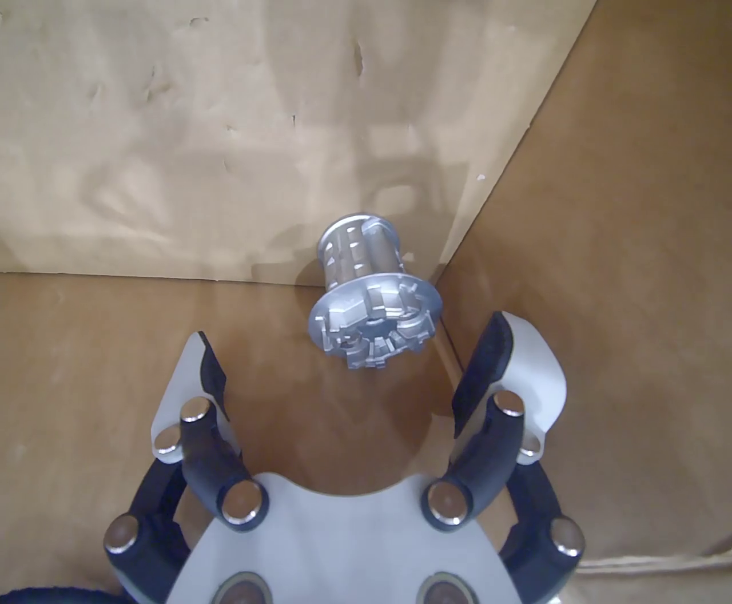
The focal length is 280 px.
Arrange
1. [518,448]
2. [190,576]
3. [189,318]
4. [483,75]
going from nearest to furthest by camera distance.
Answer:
[190,576] < [518,448] < [483,75] < [189,318]

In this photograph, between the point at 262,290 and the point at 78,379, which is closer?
the point at 78,379

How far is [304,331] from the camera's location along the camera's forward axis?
15.5 cm

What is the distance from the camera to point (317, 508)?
0.181 feet

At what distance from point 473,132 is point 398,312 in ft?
0.285

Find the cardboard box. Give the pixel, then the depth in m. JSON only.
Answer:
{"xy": [172, 143], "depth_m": 0.103}

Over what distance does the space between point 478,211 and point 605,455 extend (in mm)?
119

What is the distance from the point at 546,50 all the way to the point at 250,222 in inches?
5.68

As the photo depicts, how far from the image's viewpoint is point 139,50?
8.0 centimetres

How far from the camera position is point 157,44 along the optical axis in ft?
0.261

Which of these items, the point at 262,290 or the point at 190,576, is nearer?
the point at 190,576

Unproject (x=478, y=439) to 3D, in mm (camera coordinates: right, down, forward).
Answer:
(31, 36, 70)

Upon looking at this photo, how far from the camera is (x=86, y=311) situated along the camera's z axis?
0.137 meters

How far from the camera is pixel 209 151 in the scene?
0.353 ft

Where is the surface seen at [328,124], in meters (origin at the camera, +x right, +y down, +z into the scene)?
(-0.012, -0.069, 0.106)

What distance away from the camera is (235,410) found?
0.405 feet

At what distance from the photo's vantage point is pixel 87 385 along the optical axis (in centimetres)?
11.7

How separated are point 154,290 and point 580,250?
0.670 feet
